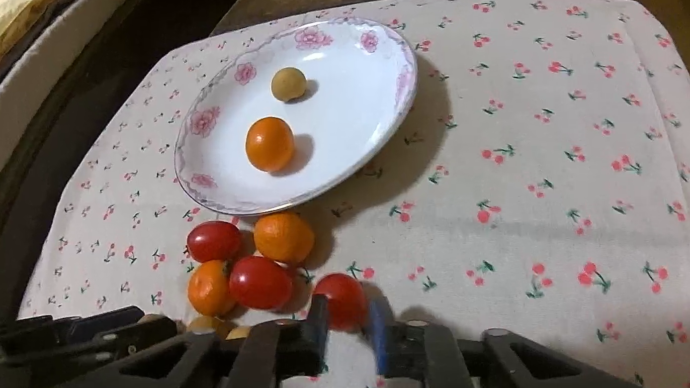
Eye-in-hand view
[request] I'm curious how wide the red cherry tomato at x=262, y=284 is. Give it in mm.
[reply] Approximately 35 mm.
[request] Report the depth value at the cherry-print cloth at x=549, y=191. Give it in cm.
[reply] Around 18.6 cm.
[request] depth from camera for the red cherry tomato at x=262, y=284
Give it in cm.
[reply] It's roughly 19.4 cm from the lens.
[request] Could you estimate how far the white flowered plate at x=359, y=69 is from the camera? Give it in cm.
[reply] Roughly 27.0 cm from the viewpoint.
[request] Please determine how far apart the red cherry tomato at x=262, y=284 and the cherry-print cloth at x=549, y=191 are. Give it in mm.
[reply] I'd say 165 mm.
